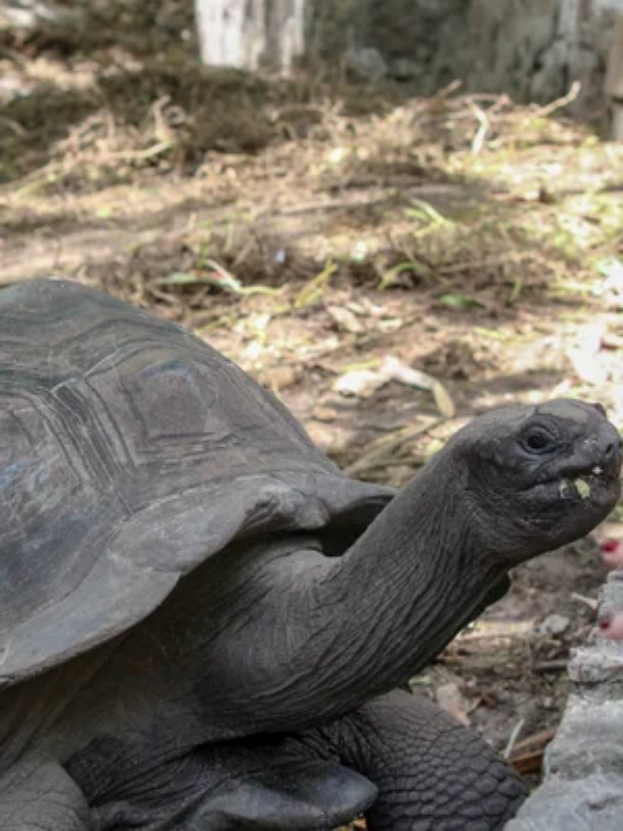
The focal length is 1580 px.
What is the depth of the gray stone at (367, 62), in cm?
760.9
